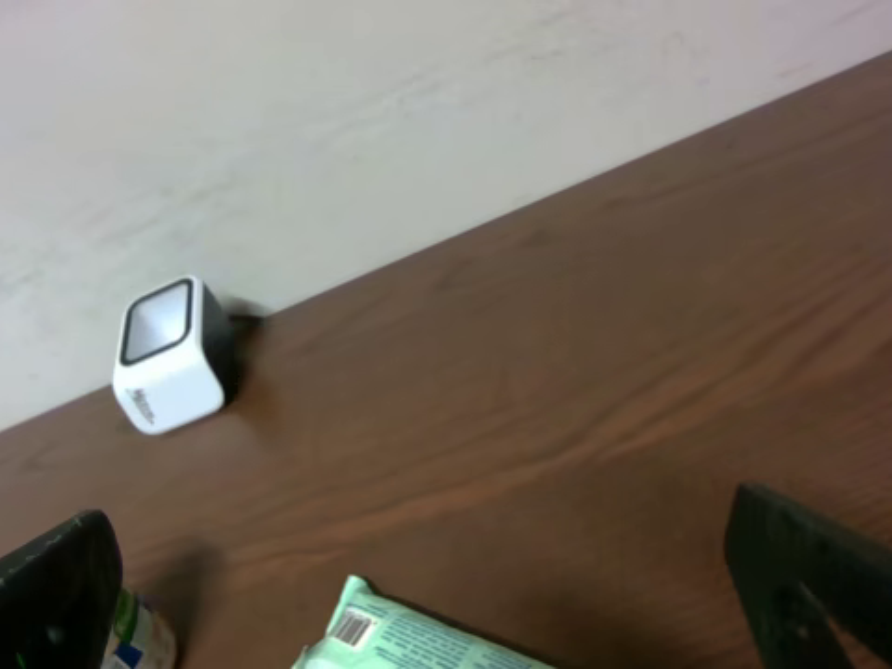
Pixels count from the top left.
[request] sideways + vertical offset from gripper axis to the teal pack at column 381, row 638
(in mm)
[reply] Left 11mm, then down 148mm.
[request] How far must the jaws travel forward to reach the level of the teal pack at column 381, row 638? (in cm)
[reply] Around 10.2cm.
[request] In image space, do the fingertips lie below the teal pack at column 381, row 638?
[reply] No.
